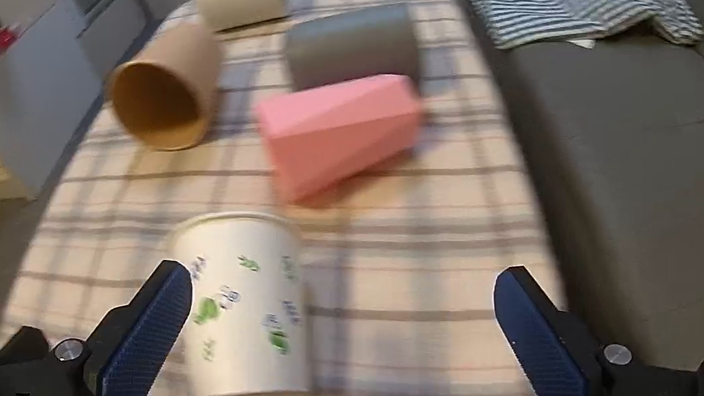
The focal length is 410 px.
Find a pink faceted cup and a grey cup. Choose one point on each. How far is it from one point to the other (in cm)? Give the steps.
Pink faceted cup: pixel (342, 134), depth: about 23.7 cm
Grey cup: pixel (352, 45), depth: about 28.4 cm
Offset in the image plane: about 6.7 cm
Depth offset = 28.4 - 23.7 = 4.7 cm
Distance = sqrt(offset in the image plane^2 + depth offset^2) = sqrt(6.7^2 + 4.7^2) = 8.2 cm
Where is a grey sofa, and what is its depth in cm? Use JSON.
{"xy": [674, 121], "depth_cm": 50.8}
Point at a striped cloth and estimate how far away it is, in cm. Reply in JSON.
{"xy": [582, 2], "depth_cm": 71.5}
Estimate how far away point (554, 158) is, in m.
0.56
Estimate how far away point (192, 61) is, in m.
0.30
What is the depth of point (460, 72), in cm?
33.7
